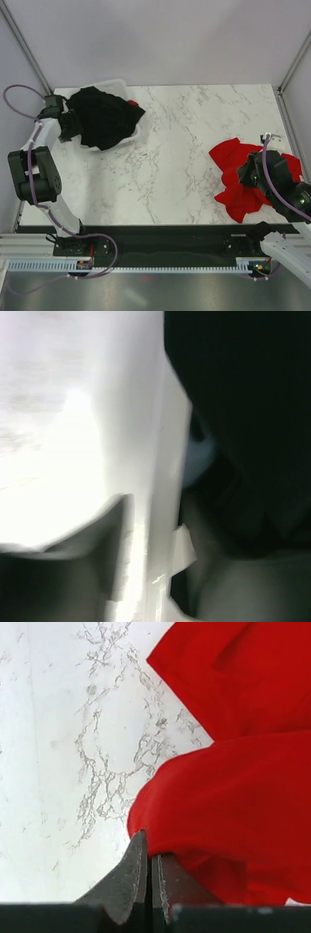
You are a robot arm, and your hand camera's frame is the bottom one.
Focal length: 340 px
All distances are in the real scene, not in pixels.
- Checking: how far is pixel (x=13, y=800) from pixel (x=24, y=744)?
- Roughly 7.2 centimetres in a straight line.
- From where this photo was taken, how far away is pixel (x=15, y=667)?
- It's 43.8 centimetres away.
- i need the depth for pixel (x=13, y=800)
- Looks like 42.2 centimetres.
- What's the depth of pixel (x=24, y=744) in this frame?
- I'd say 42.4 centimetres.
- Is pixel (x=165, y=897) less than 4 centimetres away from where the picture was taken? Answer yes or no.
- no
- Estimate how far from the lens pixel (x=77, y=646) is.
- Looks like 41.5 centimetres.
